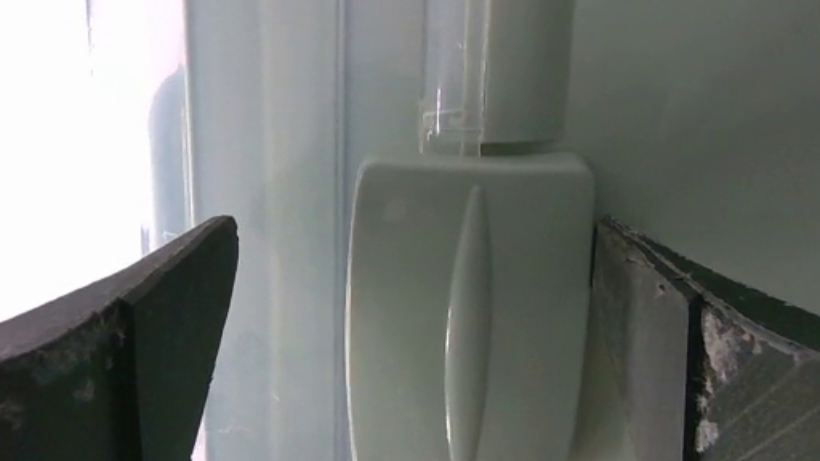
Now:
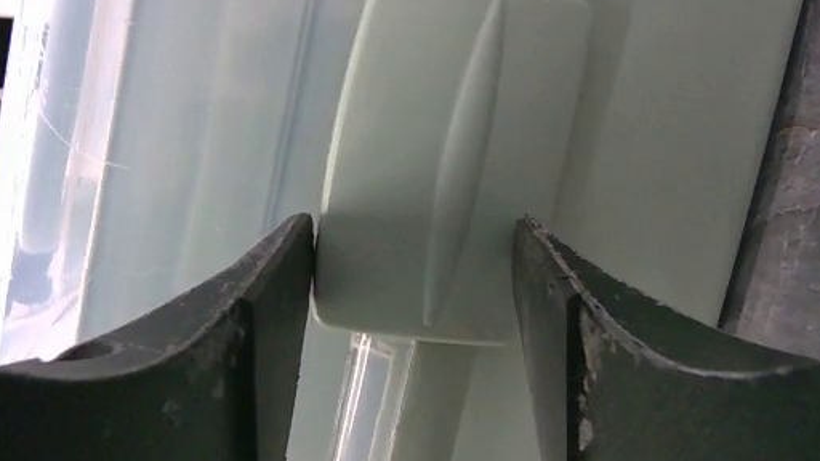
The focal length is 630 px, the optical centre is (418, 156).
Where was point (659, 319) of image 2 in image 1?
on the gripper
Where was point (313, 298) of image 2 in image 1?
moved
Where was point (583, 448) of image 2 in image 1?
on the gripper
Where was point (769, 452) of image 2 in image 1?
on the gripper
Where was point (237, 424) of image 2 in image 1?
on the gripper
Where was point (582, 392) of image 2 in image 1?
on the gripper
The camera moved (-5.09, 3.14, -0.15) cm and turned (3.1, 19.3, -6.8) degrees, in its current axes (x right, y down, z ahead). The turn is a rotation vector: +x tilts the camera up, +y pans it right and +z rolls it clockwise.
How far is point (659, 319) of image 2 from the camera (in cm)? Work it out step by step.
Match in image 1: it moves with the camera, so can't triangulate
Depth by eye ≈ 8.6 cm
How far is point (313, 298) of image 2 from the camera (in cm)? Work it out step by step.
Match in image 1: it moved, so can't triangulate
Depth by eye ≈ 14.6 cm
